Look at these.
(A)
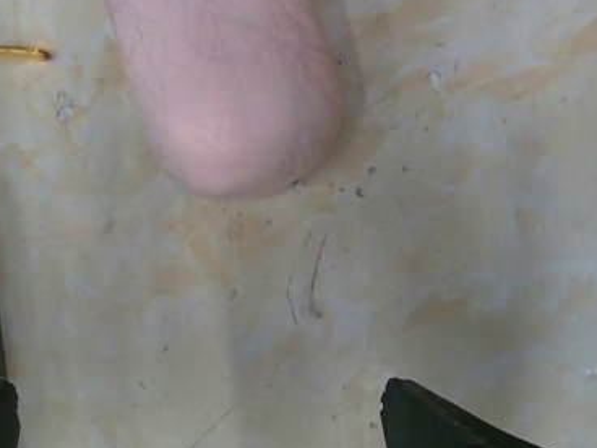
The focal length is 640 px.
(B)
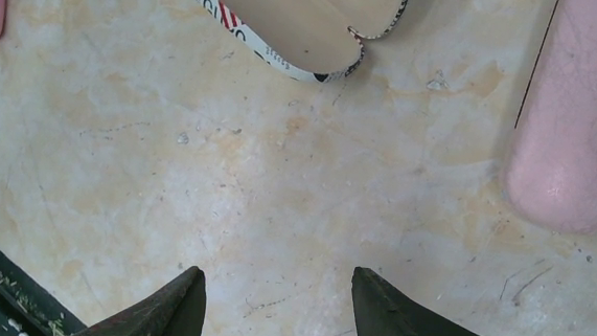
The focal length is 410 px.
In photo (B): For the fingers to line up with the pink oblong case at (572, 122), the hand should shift 12.7 centimetres to the right.
